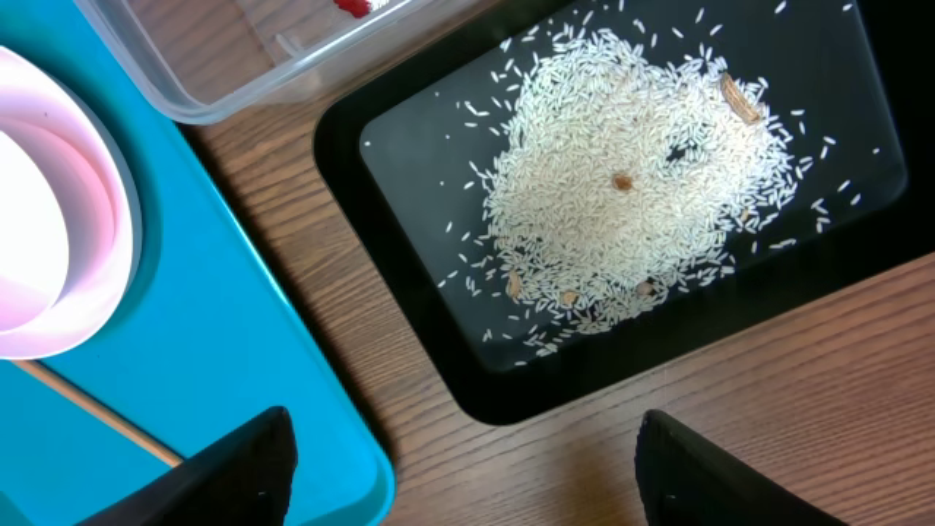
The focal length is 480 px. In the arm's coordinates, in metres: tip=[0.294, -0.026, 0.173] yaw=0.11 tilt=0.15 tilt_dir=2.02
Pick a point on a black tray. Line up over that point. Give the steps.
Black tray: at (387, 154)
Going straight down, the gripper lands at: (481, 232)
Error right in the image ~ -0.053 m
Error up in the image ~ 0.043 m
Image right, in the arm's axes = (cos(yaw), sin(yaw)) = (cos(0.11), sin(0.11)) = (0.994, 0.110)
Image up, in the arm's axes = (-sin(yaw), cos(yaw)) = (-0.110, 0.994)
Move = error right * image right + error up * image up = -0.053 * (0.994, 0.110) + 0.043 * (-0.110, 0.994) = (-0.057, 0.037) m
Target = tip + move = (0.294, -0.026) + (-0.057, 0.037) = (0.237, 0.011) m
Distance to move = sqrt((-0.057)**2 + 0.037**2) = 0.068 m
Lined up before the move (within 0.02 m)? 0.068 >= 0.02, so no
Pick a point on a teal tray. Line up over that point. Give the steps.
Teal tray: at (202, 355)
Going straight down, the gripper lands at: (481, 232)
Error right in the image ~ -0.178 m
Error up in the image ~ -0.085 m
Image right, in the arm's axes = (cos(yaw), sin(yaw)) = (cos(0.11), sin(0.11)) = (0.994, 0.110)
Image up, in the arm's axes = (-sin(yaw), cos(yaw)) = (-0.110, 0.994)
Move = error right * image right + error up * image up = -0.178 * (0.994, 0.110) + (-0.085) * (-0.110, 0.994) = (-0.168, -0.104) m
Target = tip + move = (0.294, -0.026) + (-0.168, -0.104) = (0.126, -0.130) m
Distance to move = sqrt((-0.168)**2 + (-0.104)**2) = 0.198 m
Lined up before the move (within 0.02 m)? 0.198 >= 0.02, so no
